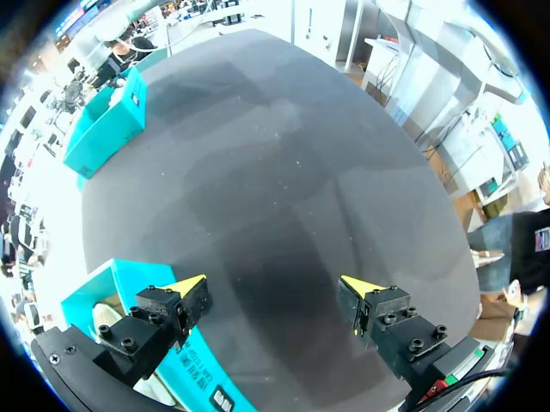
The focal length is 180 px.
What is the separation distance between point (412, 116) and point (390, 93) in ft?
0.647

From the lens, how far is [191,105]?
1.370ft

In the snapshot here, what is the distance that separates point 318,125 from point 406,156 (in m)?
0.234

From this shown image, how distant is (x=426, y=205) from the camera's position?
12.00 inches

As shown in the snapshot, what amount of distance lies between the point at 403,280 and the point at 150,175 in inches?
22.98

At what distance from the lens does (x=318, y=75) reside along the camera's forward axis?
0.441m

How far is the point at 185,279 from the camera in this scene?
0.281m

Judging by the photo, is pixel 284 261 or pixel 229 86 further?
pixel 229 86

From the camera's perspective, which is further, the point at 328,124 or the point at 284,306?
the point at 328,124

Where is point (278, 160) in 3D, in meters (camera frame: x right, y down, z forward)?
(0.010, -0.097, 0.345)

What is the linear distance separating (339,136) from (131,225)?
0.502 m

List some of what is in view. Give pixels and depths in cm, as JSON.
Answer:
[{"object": "tabletop", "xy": [284, 171], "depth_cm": 33.7}]

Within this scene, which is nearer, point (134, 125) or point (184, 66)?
point (134, 125)

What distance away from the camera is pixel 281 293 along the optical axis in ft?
0.893

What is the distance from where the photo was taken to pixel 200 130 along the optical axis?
0.382m

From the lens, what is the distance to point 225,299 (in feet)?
0.887

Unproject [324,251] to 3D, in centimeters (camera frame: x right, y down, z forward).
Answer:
(8.4, 7.0, 29.0)

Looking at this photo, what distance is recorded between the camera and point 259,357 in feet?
0.774
